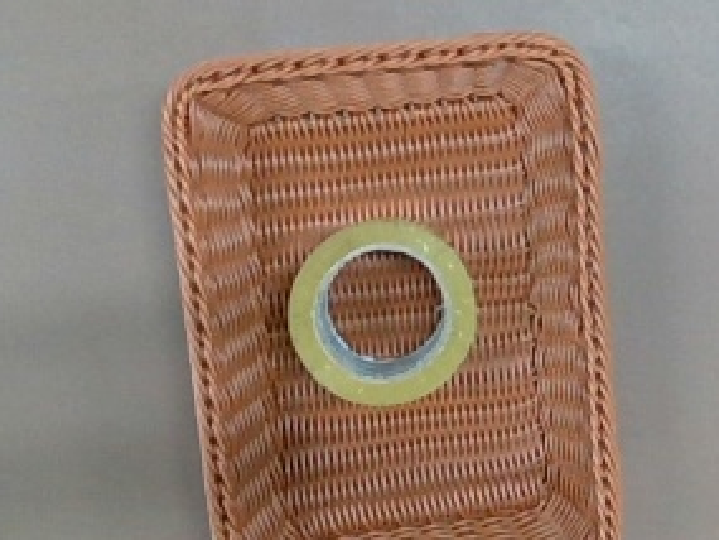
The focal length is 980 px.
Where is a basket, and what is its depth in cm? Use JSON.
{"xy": [465, 498], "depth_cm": 65.0}
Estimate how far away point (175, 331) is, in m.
0.625
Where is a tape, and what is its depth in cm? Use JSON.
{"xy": [359, 377], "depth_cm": 58.3}
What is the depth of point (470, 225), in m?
0.619
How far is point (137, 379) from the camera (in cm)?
62.8
